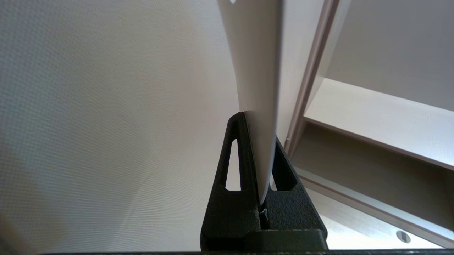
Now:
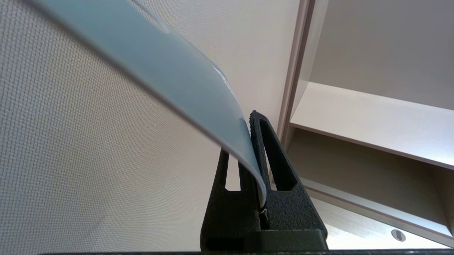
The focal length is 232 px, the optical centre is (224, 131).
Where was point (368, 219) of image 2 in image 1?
[374, 219]
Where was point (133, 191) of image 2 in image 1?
[178, 156]
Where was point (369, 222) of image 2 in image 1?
[374, 222]
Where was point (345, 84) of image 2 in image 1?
[360, 83]
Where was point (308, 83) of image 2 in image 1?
[324, 79]
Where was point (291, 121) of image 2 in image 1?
[304, 115]
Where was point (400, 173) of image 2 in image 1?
[409, 175]
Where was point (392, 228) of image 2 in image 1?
[397, 230]
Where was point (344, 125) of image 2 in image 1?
[357, 123]
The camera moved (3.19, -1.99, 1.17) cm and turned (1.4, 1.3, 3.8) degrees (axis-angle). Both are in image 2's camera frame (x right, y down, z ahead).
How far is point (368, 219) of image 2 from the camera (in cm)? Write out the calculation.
Same point in image 1: (374, 219)
Lens distortion: small
With the camera's turn undone = (374, 219) rotated by (-1.4, -1.3, -3.8) degrees = (374, 214)
Disparity in x = 374 − 368 = 6 px, too small to triangulate
Estimated depth ≈ 102.6 cm
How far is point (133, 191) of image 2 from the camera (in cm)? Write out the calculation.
Same point in image 1: (178, 156)
Lens distortion: small
With the camera's turn undone = (178, 156) rotated by (-1.4, -1.3, -3.8) degrees = (174, 165)
Disparity in x = 174 − 133 = 41 px
Pixels from centre = 174 − 224 = -50 px
Depth = (focal length × move right − pixels from centre × move ahead) / disparity = (232 × 3.19 − (-50) × 1.17) / 41 = (740.08 − (-58.5)) / 41 = 798.58 / 41 = 19.5 cm
